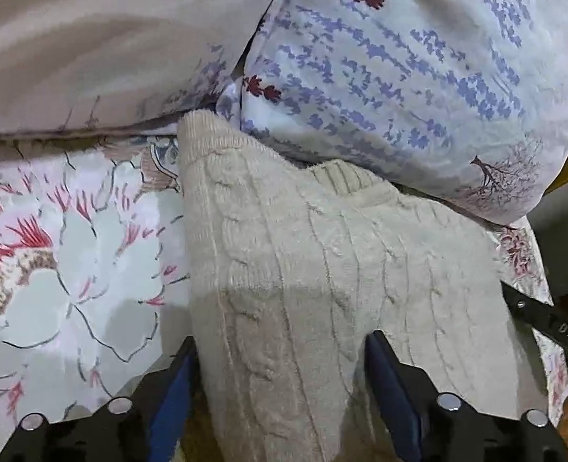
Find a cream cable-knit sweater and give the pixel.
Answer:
(311, 260)

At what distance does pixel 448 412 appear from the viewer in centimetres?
6.4

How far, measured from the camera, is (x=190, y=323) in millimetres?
125

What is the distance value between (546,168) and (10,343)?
402mm

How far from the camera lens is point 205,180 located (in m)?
0.12

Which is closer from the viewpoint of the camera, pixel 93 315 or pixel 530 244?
pixel 93 315

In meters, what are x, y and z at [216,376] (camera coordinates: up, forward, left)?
(-0.046, 0.094, 0.022)

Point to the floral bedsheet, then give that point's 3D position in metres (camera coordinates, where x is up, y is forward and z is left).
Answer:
[24, 260], at (-0.009, 0.100, 0.106)

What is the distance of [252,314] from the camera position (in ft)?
0.32

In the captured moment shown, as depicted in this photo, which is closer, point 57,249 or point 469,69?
point 57,249

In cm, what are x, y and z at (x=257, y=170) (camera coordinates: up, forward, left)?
(2.4, 12.3, 1.0)

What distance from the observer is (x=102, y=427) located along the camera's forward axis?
0.192 ft

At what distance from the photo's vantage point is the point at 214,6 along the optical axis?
10.5cm

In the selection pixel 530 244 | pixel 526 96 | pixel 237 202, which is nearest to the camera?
pixel 237 202

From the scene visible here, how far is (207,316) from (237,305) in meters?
0.01

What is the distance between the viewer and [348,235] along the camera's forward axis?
0.12m

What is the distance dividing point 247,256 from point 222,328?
2.5 cm

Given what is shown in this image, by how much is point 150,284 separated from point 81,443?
0.07 meters

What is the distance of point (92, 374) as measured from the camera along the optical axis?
0.10 meters
